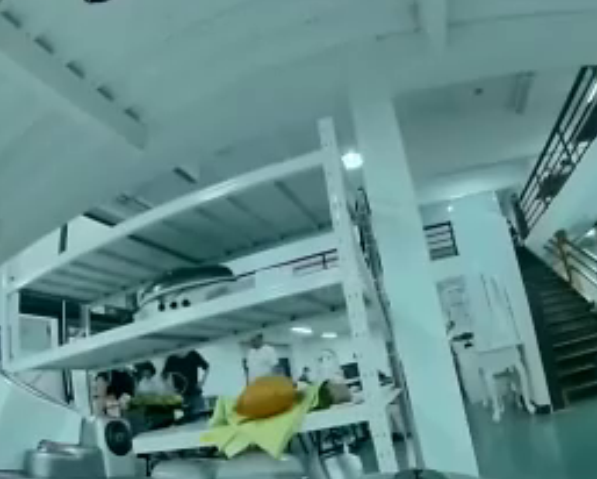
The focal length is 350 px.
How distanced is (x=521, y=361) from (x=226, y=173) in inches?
135.19

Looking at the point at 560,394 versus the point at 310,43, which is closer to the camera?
the point at 310,43

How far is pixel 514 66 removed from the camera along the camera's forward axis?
173.4cm

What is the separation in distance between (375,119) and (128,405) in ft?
6.194

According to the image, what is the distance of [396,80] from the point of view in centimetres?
193.5

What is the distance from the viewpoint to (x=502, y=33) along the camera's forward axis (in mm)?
1755

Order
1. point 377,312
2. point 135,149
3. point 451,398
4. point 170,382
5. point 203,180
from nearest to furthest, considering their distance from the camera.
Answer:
point 451,398 < point 377,312 < point 170,382 < point 135,149 < point 203,180

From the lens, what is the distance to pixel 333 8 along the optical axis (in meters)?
1.836

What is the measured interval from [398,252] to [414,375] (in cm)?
56.0

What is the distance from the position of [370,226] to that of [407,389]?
0.803 m

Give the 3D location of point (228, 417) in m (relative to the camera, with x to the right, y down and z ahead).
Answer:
(-0.259, 0.574, 1.117)

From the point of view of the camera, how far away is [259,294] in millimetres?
1220

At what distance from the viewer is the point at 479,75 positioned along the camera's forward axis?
1.792 m

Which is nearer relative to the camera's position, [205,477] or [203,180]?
[205,477]

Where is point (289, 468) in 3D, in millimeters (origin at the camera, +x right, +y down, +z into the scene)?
(-86, 877, 1227)

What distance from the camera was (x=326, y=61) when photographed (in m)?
2.117

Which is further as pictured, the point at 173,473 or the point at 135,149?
the point at 135,149

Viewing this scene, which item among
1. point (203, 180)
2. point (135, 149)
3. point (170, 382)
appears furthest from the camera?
point (203, 180)

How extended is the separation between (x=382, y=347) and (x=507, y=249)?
251.5 cm

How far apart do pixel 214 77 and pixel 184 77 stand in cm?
18.2

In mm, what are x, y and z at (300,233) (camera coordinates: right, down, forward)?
(10, -32, 1939)

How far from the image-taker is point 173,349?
6.283ft

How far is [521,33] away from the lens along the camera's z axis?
171.8 centimetres
